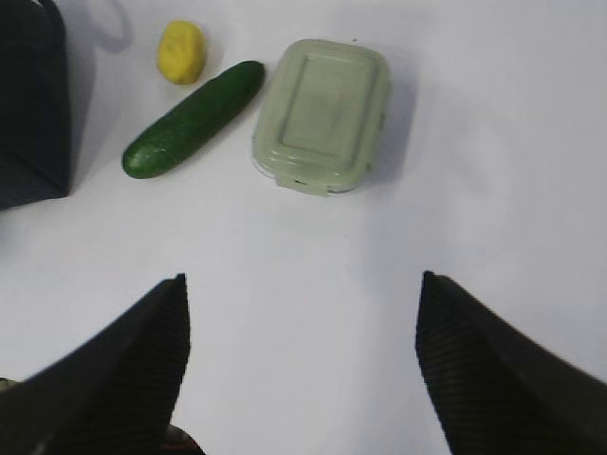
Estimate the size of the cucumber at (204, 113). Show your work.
Real size ≈ 17.0 cm
Endpoints: (128, 174), (264, 67)
Size in the image = √((264 - 128)² + (174 - 67)²) = 173 px
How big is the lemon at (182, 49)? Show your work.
Real size ≈ 6.1 cm
Endpoints: (182, 21), (182, 83)
Size in the image = 83 - 21 = 62 px
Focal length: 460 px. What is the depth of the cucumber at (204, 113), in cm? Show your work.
Depth = focal length · real size / size in the image = 460 · 17.0 / 173 = 45.2 cm
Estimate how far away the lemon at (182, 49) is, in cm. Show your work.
Depth = focal length · real size / size in the image = 460 · 6.1 / 62 = 45.3 cm
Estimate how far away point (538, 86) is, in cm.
46.7
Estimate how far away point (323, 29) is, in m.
0.51
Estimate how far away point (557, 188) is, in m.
0.43
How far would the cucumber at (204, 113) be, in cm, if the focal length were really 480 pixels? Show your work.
Depth = focal length · real size / size in the image = 480 · 17.0 / 173 = 47.2 cm
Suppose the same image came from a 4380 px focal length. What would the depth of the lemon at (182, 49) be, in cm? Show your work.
Depth = focal length · real size / size in the image = 4380 · 6.1 / 62 = 430.9 cm
